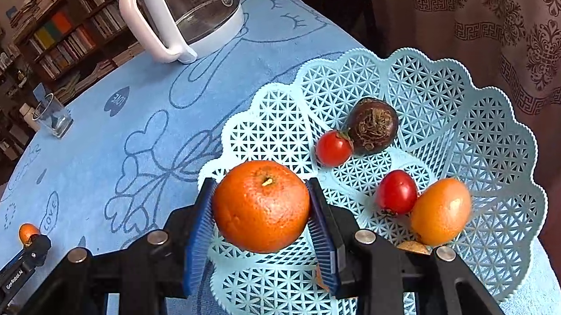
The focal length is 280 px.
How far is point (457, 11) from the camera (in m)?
0.520
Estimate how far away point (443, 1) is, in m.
0.623
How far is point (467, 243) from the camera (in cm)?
11.6
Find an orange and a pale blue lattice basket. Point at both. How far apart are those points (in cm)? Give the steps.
Orange: pixel (260, 202), depth ≈ 9.4 cm
Pale blue lattice basket: pixel (458, 129), depth ≈ 16.2 cm
Difference in the image plane ≈ 14.7 cm
Depth difference = 16.2 - 9.4 = 6.8 cm
Total distance = sqrt(difference in the image plane^2 + depth difference^2) = sqrt(14.7^2 + 6.8^2) = 16.2 cm
